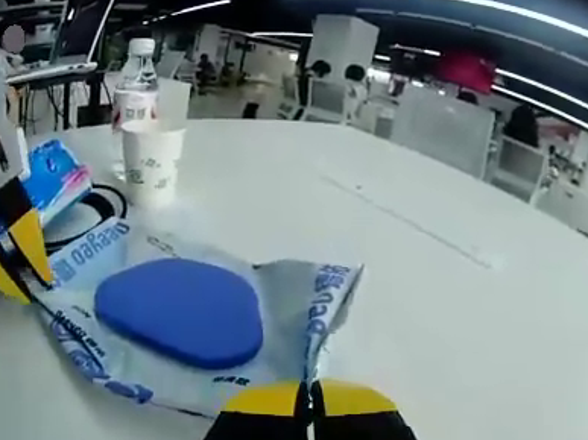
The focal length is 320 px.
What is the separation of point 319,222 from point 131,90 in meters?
0.274

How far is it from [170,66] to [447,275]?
2.752m

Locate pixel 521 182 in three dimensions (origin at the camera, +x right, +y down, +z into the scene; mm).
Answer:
(1764, -316, 2048)

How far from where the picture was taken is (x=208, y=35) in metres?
4.561

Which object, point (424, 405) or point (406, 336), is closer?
point (424, 405)

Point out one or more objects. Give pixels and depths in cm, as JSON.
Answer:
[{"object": "paper cup", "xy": [152, 160], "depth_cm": 28.8}]

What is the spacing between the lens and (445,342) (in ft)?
0.710

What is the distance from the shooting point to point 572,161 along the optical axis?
128.15 inches

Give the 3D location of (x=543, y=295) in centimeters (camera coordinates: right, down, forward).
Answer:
(31.0, 9.0, 30.6)

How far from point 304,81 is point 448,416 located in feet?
11.084

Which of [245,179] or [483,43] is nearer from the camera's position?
[245,179]

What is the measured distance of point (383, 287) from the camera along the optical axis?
272 millimetres

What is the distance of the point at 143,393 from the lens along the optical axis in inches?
5.22

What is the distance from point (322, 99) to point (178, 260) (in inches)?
122.94

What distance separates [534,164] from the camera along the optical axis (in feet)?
6.423

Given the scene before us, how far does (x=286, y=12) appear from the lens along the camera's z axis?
15.190 feet

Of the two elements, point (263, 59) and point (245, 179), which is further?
point (263, 59)

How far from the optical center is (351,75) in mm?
3279
